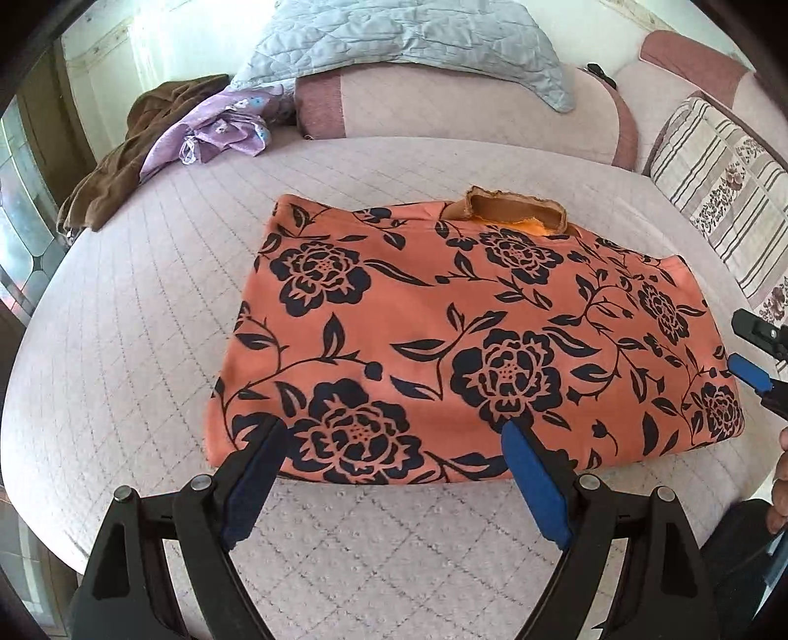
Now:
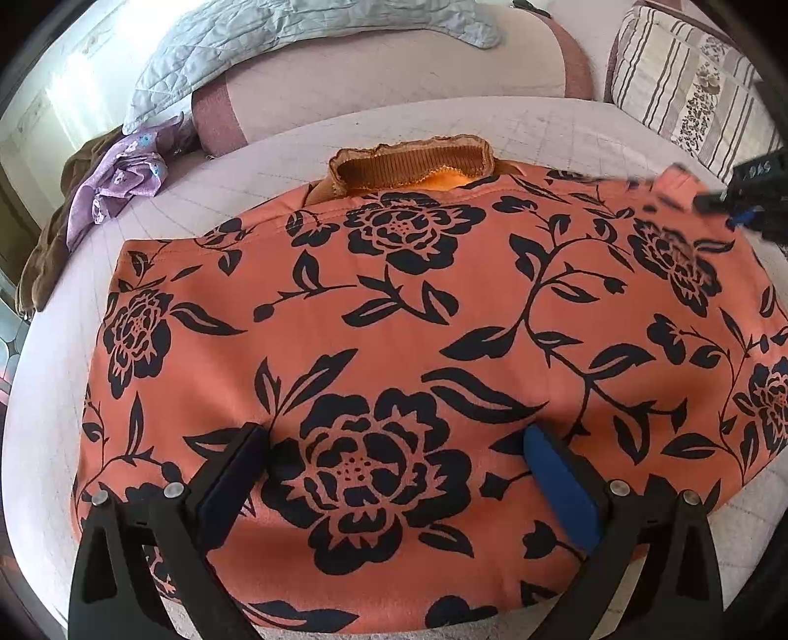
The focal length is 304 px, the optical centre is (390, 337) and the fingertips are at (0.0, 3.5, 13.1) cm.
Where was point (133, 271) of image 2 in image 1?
[293, 221]
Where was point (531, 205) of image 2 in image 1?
[586, 259]
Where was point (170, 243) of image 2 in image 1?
[330, 209]
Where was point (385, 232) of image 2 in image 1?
[508, 254]
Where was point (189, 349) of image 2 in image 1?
[390, 289]
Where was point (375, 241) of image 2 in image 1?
[503, 258]
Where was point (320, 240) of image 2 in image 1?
[467, 247]
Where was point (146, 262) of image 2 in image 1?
[307, 218]
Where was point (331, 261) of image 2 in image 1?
[478, 263]
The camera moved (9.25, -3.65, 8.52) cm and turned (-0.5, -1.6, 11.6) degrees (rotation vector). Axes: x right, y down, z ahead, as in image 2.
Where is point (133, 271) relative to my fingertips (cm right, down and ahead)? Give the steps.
Match in image 1: (293, 221)
Lens distortion: too large to triangulate
Depth ~ 16.1 cm
Right of the camera ~ -19.1 cm
Down from the camera ~ -4.9 cm
Offset = (right, down, depth) - fingertips = (-19.1, -4.9, 16.1) - (0.0, 3.5, 13.1) = (-19.1, -8.4, 3.0) cm
Would closing now pinch that exact spot? no
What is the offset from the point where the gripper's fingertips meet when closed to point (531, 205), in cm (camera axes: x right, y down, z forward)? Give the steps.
Match in image 1: (586, 259)
Lens distortion: too large to triangulate
Depth ~ 14.5 cm
Right of the camera ~ 7.9 cm
Down from the camera ~ -7.4 cm
Offset = (right, down, depth) - fingertips = (7.9, -7.4, 14.5) - (0.0, 3.5, 13.1) = (7.9, -10.9, 1.4) cm
Would closing now pinch that exact spot? no
